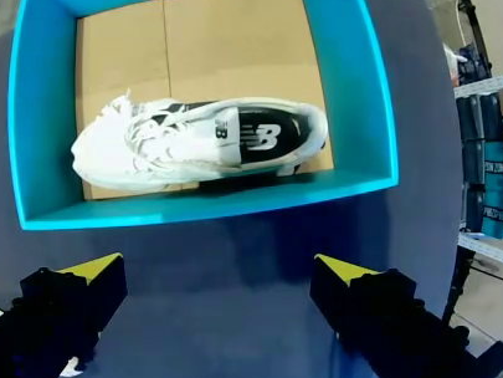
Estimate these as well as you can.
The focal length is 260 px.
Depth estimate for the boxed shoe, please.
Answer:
23.8 centimetres.
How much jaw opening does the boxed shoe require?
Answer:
7.6 centimetres.
